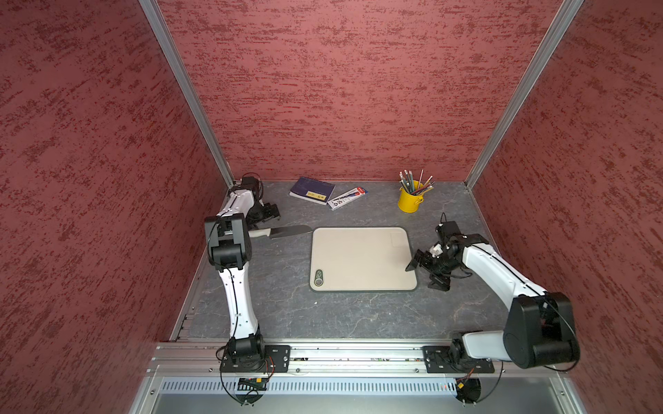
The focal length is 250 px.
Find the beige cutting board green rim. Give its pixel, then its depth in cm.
(343, 259), 95.9 cm
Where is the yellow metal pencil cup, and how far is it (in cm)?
(409, 203), 107.1 cm
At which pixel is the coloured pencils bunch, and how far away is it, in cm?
(406, 180), 107.4 cm
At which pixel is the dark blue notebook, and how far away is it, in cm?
(318, 192), 117.5 cm
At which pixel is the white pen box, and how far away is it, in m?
(353, 194), 1.168 m
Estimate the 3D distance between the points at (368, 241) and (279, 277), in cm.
37.4
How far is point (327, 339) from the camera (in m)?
0.80
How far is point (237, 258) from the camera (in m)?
0.62
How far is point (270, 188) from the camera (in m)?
1.22
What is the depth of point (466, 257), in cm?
60.6
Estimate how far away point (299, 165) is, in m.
1.19
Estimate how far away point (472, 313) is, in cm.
85.1
